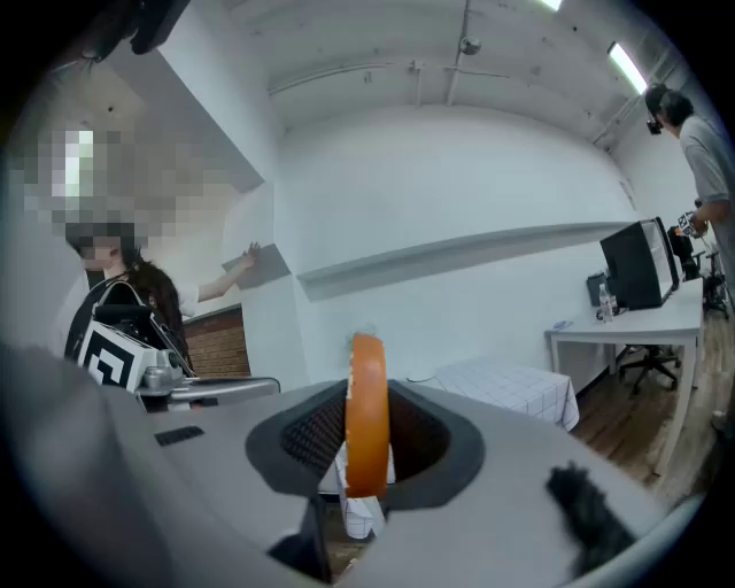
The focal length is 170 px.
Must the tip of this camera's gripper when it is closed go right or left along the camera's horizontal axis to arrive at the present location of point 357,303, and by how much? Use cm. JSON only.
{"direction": "left", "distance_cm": 6.5}

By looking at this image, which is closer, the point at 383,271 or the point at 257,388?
the point at 257,388

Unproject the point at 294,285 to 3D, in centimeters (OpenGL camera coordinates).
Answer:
(-41.2, 3.7, -89.9)

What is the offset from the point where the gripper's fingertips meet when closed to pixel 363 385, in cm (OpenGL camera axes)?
(0.3, 0.0, 1.5)

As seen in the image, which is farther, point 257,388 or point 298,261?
point 298,261

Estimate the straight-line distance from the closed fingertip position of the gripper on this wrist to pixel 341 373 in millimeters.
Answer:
953

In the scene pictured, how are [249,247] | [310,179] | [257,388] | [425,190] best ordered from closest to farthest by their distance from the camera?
[257,388], [249,247], [425,190], [310,179]

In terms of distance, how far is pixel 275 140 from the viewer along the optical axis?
1.100 metres

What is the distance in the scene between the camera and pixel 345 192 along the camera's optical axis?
973 mm

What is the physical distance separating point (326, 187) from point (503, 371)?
4.532 ft

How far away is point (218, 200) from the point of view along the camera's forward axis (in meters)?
0.975

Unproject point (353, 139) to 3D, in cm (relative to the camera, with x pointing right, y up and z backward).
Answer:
(-13.2, 117.4, -107.7)

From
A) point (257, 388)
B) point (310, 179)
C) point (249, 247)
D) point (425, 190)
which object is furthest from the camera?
point (310, 179)

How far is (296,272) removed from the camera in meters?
0.918

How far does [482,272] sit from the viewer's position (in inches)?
36.31

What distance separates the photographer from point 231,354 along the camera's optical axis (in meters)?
1.097

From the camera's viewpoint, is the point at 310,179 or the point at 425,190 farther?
the point at 310,179

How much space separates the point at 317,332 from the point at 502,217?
1287 millimetres

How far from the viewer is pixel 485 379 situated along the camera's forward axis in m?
0.595

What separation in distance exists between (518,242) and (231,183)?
1.942 m

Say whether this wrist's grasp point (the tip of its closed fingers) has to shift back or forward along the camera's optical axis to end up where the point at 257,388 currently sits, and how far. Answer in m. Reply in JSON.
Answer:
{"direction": "forward", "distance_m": 0.041}

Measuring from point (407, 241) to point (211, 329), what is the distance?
5.416 feet

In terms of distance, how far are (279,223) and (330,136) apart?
94.2 centimetres

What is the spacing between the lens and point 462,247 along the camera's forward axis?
3.152 ft

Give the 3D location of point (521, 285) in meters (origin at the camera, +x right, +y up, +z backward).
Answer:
(0.938, 0.042, -0.873)

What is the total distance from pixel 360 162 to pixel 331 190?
0.292m

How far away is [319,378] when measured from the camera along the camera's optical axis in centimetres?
88.9
